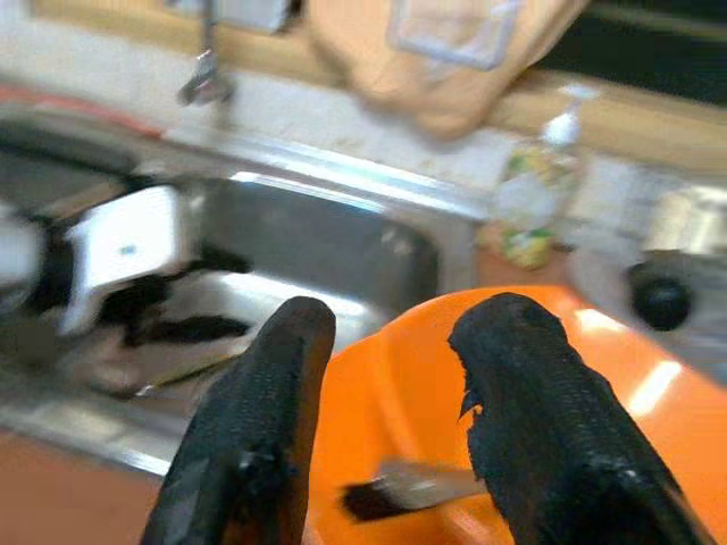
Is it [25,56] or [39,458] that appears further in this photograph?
[25,56]

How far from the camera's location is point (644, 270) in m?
0.406

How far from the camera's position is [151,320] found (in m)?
0.291

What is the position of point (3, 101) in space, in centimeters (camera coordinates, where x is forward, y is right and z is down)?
(64.6, -50.7, -23.6)

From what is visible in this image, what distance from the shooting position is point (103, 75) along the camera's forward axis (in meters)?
0.672

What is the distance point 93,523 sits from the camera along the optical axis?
0.602 feet

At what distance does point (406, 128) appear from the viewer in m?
0.604

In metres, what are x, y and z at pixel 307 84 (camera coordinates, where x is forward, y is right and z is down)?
(0.612, -0.074, -0.247)

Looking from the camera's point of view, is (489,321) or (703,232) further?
(703,232)

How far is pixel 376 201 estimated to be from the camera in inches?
22.67

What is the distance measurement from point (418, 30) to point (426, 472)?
19.27 inches

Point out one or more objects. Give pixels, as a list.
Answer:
- orange bowl (426, 375)

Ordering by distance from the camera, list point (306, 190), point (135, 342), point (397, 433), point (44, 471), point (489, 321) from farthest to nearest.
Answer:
point (306, 190) → point (135, 342) → point (44, 471) → point (397, 433) → point (489, 321)

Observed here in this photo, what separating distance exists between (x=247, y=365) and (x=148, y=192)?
0.668 ft

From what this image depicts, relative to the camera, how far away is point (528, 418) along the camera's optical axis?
6.9 cm

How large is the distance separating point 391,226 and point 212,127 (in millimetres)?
309

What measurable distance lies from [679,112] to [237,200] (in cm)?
56.6

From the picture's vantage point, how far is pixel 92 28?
0.648m
